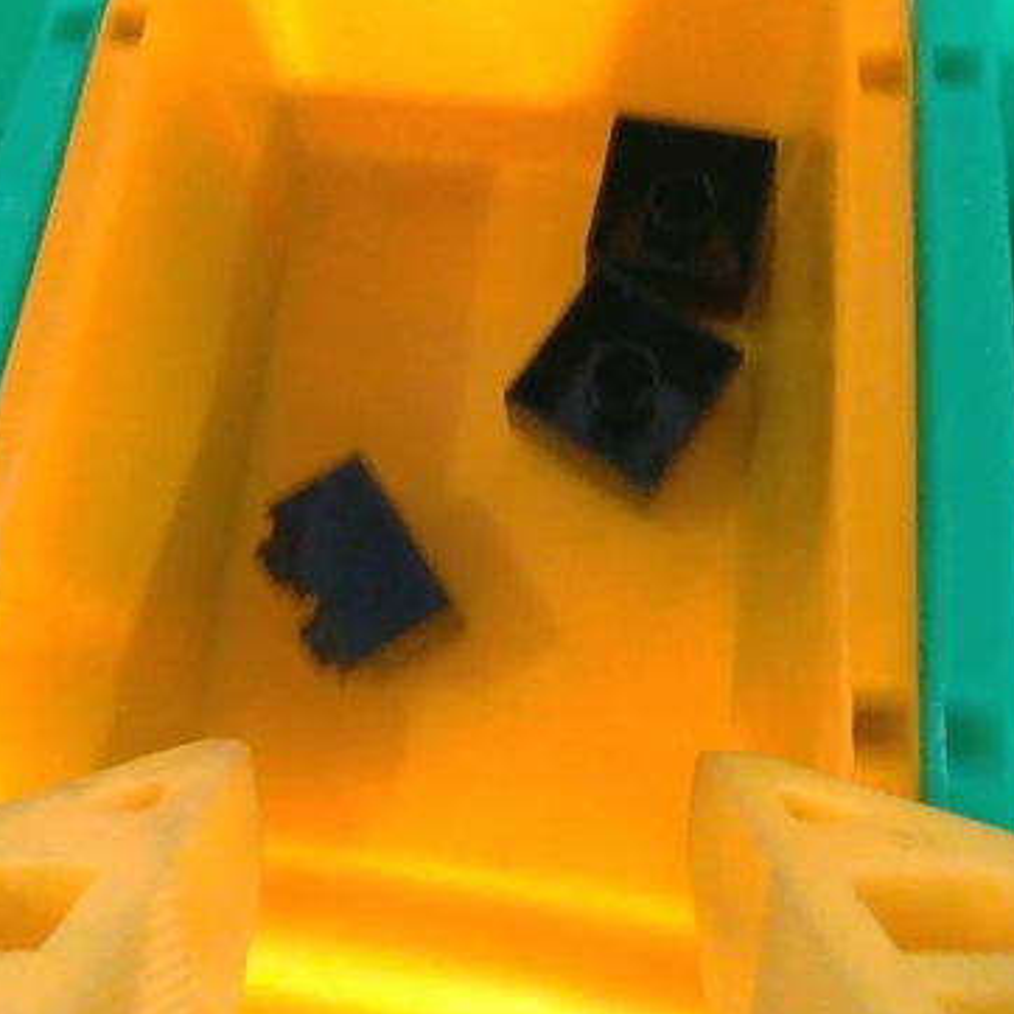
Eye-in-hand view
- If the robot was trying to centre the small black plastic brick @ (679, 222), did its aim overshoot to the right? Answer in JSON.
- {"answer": "no"}
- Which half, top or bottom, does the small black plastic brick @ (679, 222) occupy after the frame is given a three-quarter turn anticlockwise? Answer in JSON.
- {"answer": "bottom"}
